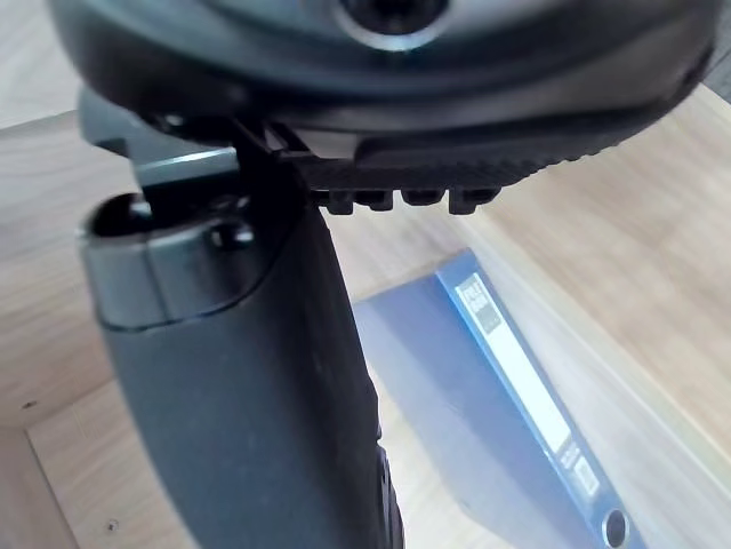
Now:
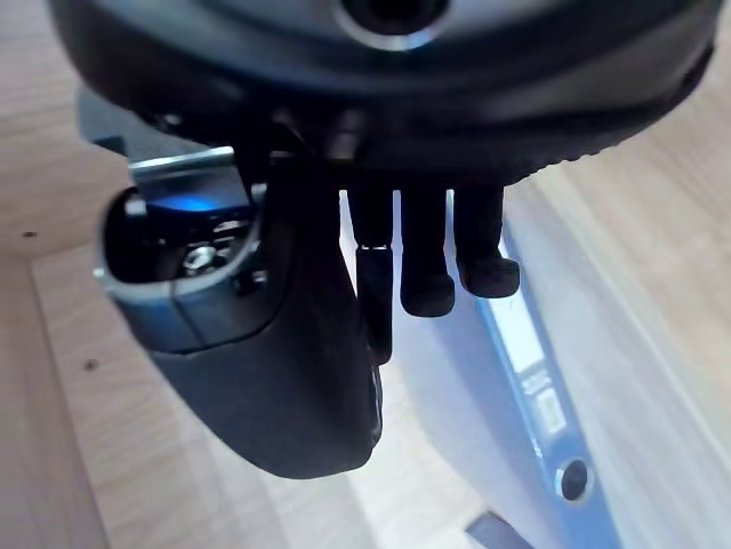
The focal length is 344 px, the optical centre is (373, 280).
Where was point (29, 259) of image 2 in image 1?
[28, 427]
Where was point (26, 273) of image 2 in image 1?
[30, 445]
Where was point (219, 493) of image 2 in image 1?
out of view
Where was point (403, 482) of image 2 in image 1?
out of view
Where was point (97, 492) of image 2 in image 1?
out of view
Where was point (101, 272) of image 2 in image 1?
on the gripper
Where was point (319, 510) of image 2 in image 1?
out of view
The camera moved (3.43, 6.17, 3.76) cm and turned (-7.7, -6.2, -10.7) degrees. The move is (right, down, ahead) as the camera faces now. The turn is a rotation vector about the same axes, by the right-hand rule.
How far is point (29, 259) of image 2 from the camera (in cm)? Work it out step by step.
Same point in image 1: (28, 427)
Lens distortion: too large to triangulate
Estimated depth: about 36.6 cm
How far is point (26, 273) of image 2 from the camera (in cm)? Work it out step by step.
Same point in image 1: (30, 445)
Lens distortion: too large to triangulate
Estimated depth: about 35.6 cm
